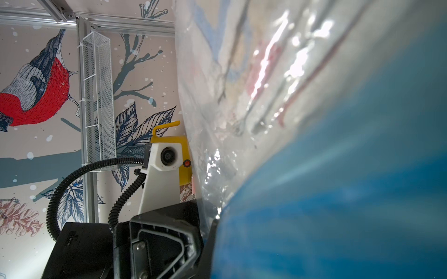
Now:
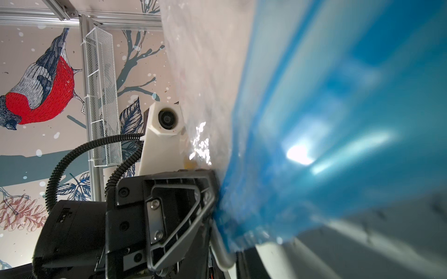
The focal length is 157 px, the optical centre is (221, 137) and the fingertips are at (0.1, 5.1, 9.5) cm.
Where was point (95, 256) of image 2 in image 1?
[96, 276]
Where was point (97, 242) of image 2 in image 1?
[98, 265]
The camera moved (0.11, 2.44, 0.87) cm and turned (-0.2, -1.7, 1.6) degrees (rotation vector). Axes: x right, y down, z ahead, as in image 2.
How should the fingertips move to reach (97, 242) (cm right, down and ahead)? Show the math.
Same point in image 1: (98, 265)
Lens distortion: small, but non-square pixels can throw off triangulation
Depth by eye: about 15.8 cm
Right of the camera: about -12.6 cm
Down from the camera: about 9.9 cm
From the fingertips = (right, down, depth) - fingertips = (-12.6, 9.9, 15.8) - (0.1, 5.1, 9.5) = (-12.7, 4.8, 6.3) cm
Is that point where the fingertips would close? no
